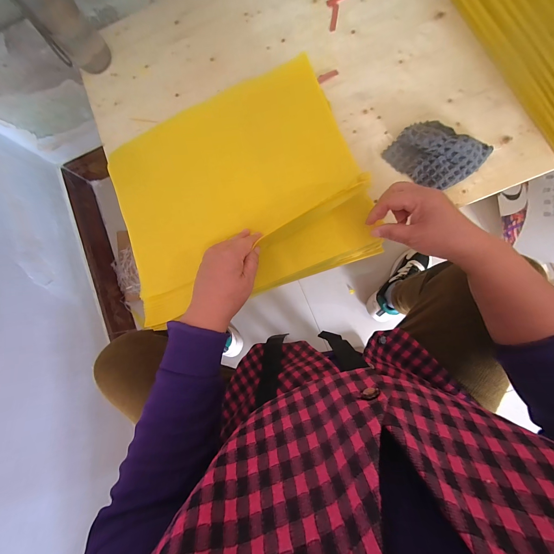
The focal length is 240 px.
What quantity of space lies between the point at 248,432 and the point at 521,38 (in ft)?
2.073

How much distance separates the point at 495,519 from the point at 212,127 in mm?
483

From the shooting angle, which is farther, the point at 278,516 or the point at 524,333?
the point at 524,333

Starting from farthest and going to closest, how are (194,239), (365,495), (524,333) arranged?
(194,239)
(524,333)
(365,495)

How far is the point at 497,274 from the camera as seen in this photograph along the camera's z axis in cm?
24.4

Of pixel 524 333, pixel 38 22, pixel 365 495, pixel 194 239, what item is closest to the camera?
pixel 365 495

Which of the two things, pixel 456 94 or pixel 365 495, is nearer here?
pixel 365 495

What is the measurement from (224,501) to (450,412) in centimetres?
18.1

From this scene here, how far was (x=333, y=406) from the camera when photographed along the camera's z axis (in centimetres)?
20.2

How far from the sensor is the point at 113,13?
55.9cm

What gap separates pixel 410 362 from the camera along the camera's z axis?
14.22 inches

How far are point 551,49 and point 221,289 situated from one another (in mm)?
542

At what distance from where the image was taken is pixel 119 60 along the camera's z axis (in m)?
0.510

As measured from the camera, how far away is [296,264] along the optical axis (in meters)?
0.356

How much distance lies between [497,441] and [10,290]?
85.0 centimetres

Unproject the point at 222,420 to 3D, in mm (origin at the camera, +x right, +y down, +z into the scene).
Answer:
(-78, 208, 353)

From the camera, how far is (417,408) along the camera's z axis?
0.194 meters

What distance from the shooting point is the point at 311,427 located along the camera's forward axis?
0.196 meters

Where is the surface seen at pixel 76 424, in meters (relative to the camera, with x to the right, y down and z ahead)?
(-0.449, 0.331, 0.546)

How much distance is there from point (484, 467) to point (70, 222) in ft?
3.538

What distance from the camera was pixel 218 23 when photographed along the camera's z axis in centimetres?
48.5

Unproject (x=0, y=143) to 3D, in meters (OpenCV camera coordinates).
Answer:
(-0.782, -0.378, 0.691)

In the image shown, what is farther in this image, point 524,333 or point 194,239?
point 194,239
